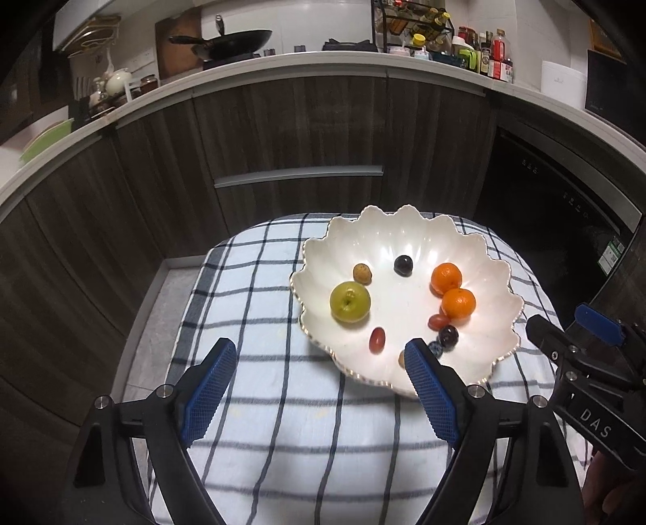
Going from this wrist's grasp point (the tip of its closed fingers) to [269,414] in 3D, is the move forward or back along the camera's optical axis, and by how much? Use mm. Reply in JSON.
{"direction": "forward", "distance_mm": 99}

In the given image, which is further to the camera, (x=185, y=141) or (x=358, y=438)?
(x=185, y=141)

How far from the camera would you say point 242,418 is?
224mm

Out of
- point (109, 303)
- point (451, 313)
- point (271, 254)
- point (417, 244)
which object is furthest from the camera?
point (109, 303)

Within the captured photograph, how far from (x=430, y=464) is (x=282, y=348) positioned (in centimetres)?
21.5

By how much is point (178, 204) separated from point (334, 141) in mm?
622

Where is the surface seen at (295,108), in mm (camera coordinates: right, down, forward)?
(-71, -493, 616)

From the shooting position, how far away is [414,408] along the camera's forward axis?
0.225 m

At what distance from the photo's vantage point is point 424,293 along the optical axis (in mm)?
324

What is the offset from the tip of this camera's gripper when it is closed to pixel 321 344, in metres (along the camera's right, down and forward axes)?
(0.002, 0.030, 0.094)

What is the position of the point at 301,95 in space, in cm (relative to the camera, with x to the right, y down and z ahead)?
(-5.2, -52.4, 58.5)

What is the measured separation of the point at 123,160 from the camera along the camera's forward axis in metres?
0.644

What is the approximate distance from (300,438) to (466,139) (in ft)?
3.102

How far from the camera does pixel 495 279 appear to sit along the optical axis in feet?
0.911

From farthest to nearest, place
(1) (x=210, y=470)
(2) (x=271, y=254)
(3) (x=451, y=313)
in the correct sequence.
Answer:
(2) (x=271, y=254), (3) (x=451, y=313), (1) (x=210, y=470)

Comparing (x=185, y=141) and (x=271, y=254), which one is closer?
(x=271, y=254)

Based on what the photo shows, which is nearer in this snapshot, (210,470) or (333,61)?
(210,470)

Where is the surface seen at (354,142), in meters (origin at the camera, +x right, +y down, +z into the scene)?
(0.111, -0.421, 0.702)

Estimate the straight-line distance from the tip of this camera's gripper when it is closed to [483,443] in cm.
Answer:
9.7

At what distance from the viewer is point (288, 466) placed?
18.9 centimetres

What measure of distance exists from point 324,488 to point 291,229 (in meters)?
0.397

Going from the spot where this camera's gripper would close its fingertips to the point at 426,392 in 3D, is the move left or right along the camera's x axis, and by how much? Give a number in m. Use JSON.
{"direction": "right", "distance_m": 0.043}

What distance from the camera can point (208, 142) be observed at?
26.25 inches

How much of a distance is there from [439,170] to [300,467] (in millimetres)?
921

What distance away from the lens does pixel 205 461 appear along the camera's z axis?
185mm

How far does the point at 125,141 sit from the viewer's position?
1.943 ft

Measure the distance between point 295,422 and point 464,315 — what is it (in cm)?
23.0
